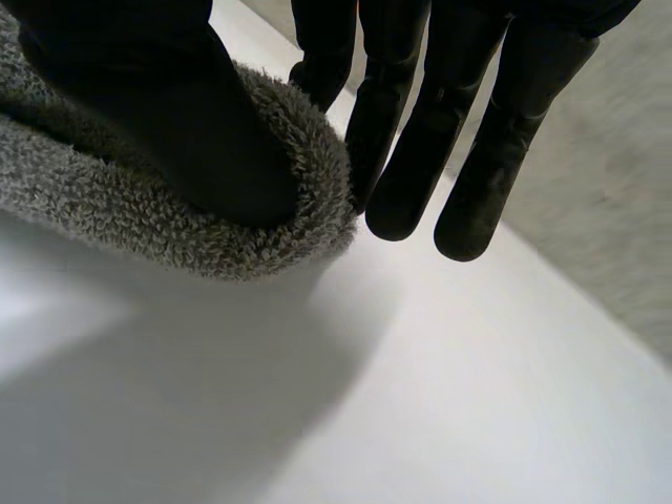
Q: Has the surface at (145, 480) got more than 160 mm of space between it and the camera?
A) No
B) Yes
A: A
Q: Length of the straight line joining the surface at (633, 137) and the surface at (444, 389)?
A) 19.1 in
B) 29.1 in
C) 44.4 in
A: A
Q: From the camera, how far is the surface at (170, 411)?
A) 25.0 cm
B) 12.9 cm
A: B
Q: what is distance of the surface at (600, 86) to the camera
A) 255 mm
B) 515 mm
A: B
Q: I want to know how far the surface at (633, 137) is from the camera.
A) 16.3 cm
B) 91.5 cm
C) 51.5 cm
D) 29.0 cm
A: C
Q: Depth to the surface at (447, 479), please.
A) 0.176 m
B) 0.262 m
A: A
